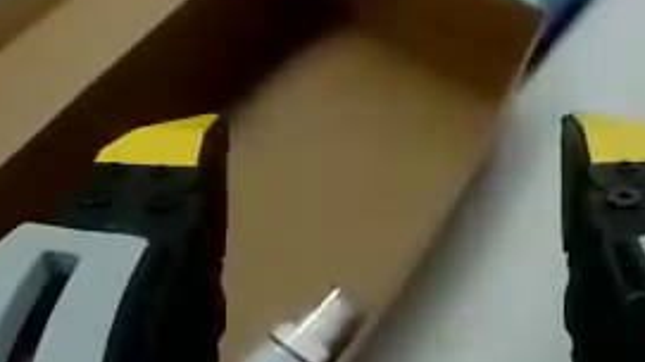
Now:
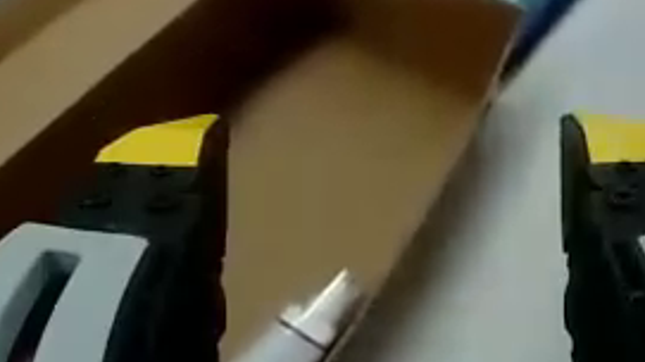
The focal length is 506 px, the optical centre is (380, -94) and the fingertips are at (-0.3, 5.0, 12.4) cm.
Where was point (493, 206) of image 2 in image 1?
[507, 212]
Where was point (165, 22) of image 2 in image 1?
[166, 13]
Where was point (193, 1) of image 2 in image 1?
out of view
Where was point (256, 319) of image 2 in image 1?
[247, 338]
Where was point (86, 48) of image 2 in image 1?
[84, 40]
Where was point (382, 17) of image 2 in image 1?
[391, 11]
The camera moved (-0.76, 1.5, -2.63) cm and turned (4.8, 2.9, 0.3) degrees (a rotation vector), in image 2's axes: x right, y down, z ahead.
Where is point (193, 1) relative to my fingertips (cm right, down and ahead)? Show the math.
Match in image 1: out of view, so can't triangulate
Depth by eye ≈ 25.0 cm
Right of the camera ≈ -9.8 cm
Down from the camera ≈ 5.0 cm
From the fingertips = (right, down, depth) - fingertips = (-9.8, 5.0, 25.0) - (-0.3, 5.0, 12.4) = (-9.5, 0.0, 12.6) cm
Would the fingertips close on that exact spot? no
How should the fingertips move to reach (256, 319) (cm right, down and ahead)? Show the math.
Match in image 1: (247, 338)
Lens distortion: too large to triangulate
Depth by eye ≈ 18.2 cm
Right of the camera ≈ -6.1 cm
Down from the camera ≈ 20.5 cm
From the fingertips = (right, down, depth) - fingertips = (-6.1, 20.5, 18.2) - (-0.3, 5.0, 12.4) = (-5.8, 15.5, 5.8) cm
Would the fingertips close on that exact spot? no
